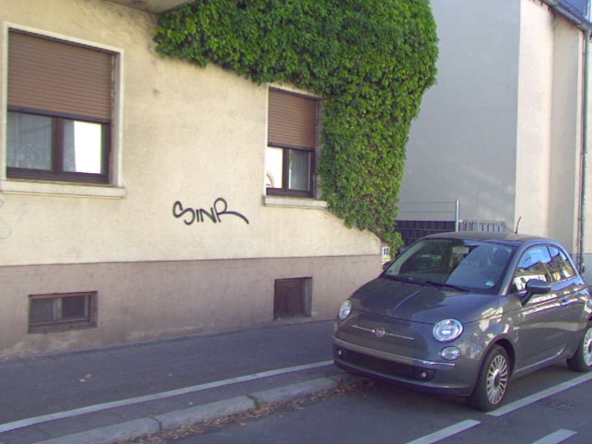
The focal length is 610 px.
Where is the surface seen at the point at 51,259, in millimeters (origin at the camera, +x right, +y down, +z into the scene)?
(-2670, 392, 6505)

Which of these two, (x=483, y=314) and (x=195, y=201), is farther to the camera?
(x=195, y=201)

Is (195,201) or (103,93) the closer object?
(103,93)

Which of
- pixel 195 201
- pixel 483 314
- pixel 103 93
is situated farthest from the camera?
pixel 195 201

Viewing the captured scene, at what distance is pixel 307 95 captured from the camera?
9.52 metres

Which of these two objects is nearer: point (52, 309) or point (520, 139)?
point (52, 309)

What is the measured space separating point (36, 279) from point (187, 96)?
9.46 feet

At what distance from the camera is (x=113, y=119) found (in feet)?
23.4

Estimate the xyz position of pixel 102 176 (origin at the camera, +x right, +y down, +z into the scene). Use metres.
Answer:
(-2.28, -0.51, 7.06)

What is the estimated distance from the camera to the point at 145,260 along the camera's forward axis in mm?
7321

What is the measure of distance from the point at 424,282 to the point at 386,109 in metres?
4.85

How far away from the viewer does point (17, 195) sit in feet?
20.4

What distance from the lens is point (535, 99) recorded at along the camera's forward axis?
51.8 feet

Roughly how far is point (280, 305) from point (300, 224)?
124 cm

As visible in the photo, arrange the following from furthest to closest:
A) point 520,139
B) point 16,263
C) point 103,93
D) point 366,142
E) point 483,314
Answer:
point 520,139 → point 366,142 → point 103,93 → point 16,263 → point 483,314

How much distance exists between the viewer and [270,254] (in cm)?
885

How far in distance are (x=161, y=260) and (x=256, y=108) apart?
2514 mm

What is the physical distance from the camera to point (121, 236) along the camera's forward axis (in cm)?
711

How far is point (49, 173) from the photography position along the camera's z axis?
21.8 feet

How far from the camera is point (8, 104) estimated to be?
6.23 meters

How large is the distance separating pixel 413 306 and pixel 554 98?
13.1 meters

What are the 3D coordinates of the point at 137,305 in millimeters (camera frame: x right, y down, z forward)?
(-1903, 963, 7238)

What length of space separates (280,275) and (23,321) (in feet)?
12.4
